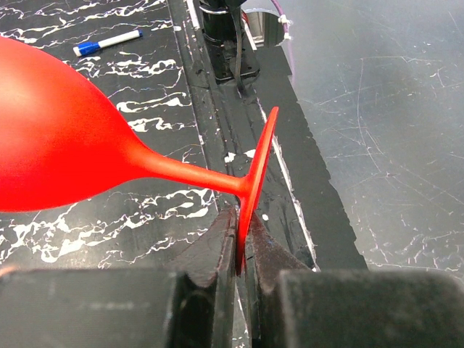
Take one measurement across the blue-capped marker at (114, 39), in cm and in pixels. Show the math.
True size ~ 11.3 cm
Opposite edges: (74, 51), (141, 32)
Size in the image = sqrt((141 - 74)**2 + (51 - 32)**2) = 70 px
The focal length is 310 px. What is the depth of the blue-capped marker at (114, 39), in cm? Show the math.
Depth = focal length * true size / size in the image = 310 * 11.3 / 70 = 50.0 cm
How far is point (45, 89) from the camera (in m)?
0.12
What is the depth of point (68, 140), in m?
0.12
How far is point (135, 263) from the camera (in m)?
0.36
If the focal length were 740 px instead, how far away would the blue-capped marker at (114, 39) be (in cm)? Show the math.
Depth = focal length * true size / size in the image = 740 * 11.3 / 70 = 119.5 cm
